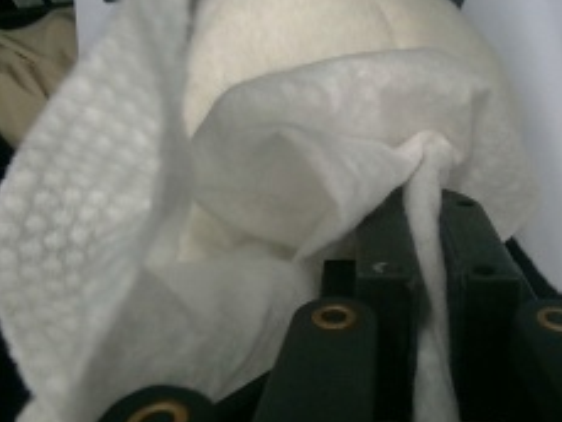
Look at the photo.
How far does the camera sit from the spot at (479,106)? Round it. Say it as you would aloud. Four inches.
what depth is the plush at (317,8) at
Round it. Say it as you would aloud. Five inches.
Looking at this photo, what's the depth of the spot at (310,143)? Round it. Say it as you would aloud. Four inches.
Is it more than 2 inches from the camera to the wipe at (307,165)? Yep.
Am I right that the spot at (371,298) is closer to the camera than the spot at (266,128), or not? Yep.
i need the depth for the spot at (501,258)
Round it. Say it as you would aloud. Three inches.
